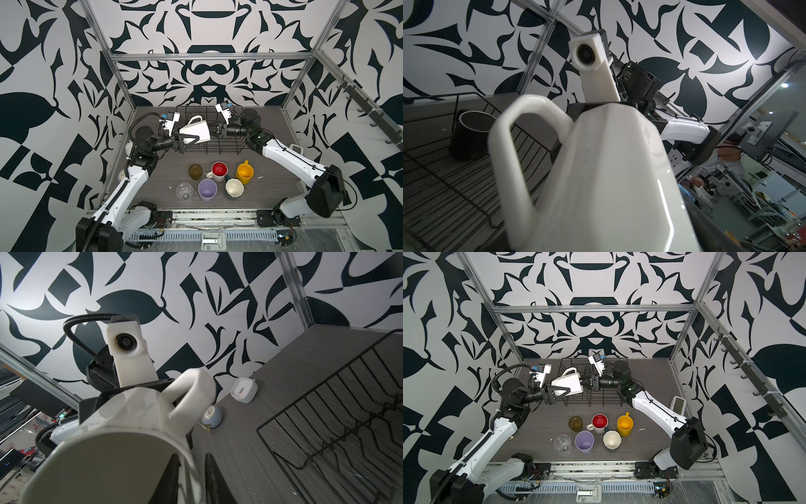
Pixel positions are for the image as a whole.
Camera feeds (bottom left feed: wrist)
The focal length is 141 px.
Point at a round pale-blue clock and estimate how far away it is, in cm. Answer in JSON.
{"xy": [211, 417], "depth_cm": 57.0}
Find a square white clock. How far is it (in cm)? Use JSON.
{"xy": [243, 390], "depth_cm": 56.4}
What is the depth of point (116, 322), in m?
0.149
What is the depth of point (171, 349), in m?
0.628
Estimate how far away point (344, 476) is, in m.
0.274
